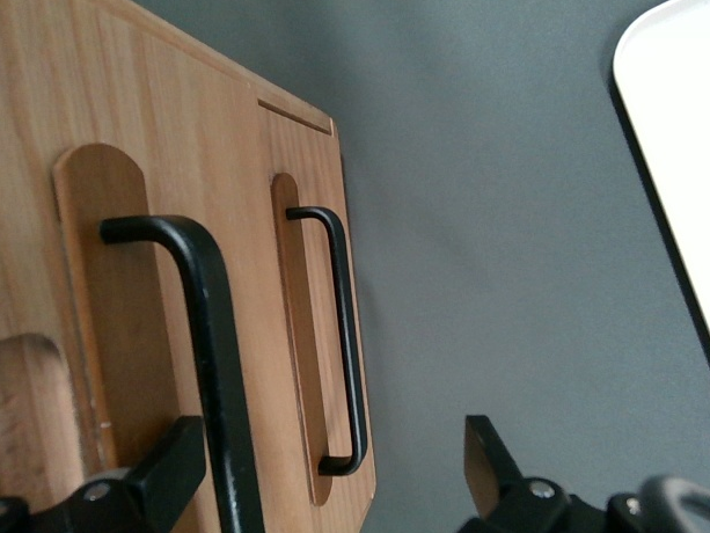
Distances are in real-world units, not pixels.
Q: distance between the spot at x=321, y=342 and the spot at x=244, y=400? 5.9 inches.
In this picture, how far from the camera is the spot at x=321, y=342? 11.0 inches.
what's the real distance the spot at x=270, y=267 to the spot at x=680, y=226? 11.7 inches.
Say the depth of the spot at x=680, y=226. 12.7 inches.
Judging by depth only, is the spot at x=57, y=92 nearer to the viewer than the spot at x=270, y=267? Yes.
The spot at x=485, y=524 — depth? 3.0 inches.
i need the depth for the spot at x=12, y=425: 4.2 inches.
